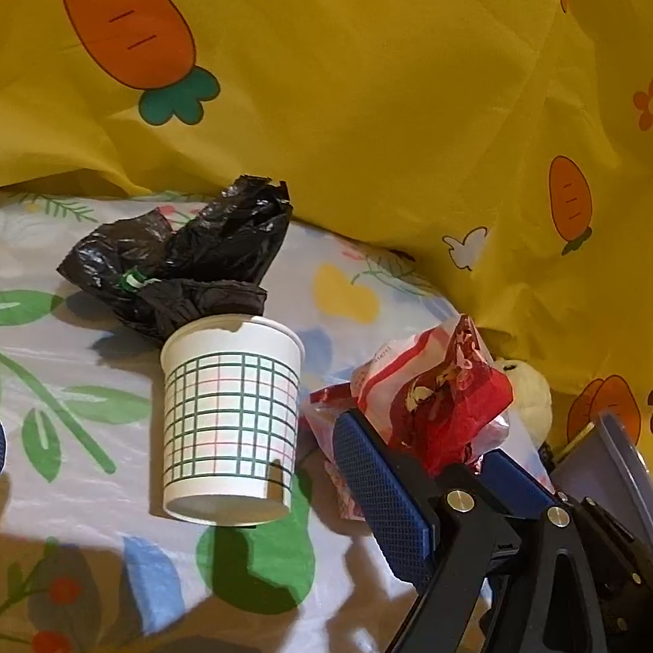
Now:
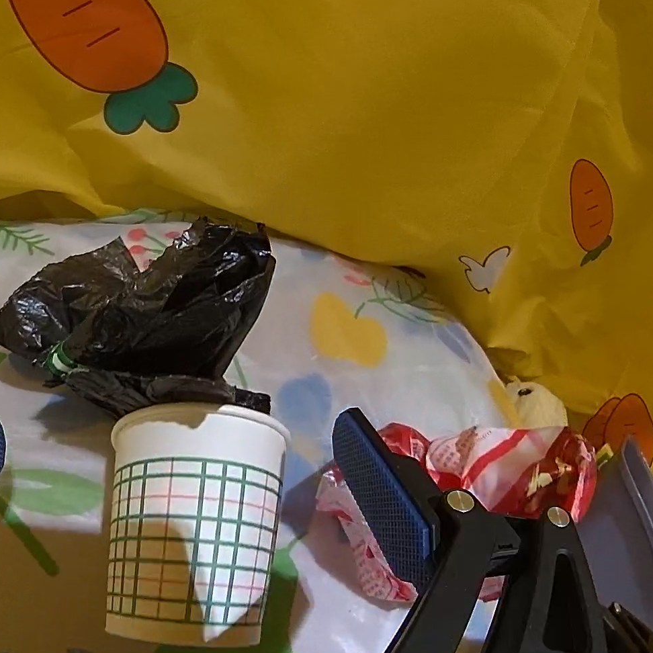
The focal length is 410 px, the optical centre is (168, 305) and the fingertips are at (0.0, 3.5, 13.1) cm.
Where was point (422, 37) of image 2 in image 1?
[410, 49]
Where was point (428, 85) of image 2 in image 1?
[414, 89]
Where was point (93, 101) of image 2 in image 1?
[129, 96]
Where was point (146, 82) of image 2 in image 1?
[176, 82]
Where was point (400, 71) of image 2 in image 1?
[392, 77]
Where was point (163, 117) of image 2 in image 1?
[190, 112]
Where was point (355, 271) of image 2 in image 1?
[351, 249]
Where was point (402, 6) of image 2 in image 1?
[394, 23]
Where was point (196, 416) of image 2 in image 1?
[235, 324]
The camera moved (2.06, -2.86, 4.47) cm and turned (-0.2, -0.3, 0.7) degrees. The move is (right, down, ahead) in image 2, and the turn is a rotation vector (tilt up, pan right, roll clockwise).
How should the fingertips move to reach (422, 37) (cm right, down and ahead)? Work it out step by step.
Match in image 1: (410, 49)
Lens distortion: too large to triangulate
Depth ≈ 16.1 cm
Right of the camera ≈ 14.4 cm
Down from the camera ≈ -15.1 cm
From the fingertips = (right, down, depth) - fingertips = (14.4, -15.1, 16.1) - (0.0, 3.5, 13.1) = (14.4, -18.6, 3.0) cm
Between the fingers? no
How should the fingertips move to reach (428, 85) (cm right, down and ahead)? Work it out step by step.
Match in image 1: (414, 89)
Lens distortion: too large to triangulate
Depth ≈ 17.9 cm
Right of the camera ≈ 15.3 cm
Down from the camera ≈ -12.9 cm
From the fingertips = (right, down, depth) - fingertips = (15.3, -12.9, 17.9) - (0.0, 3.5, 13.1) = (15.3, -16.4, 4.8) cm
Between the fingers? no
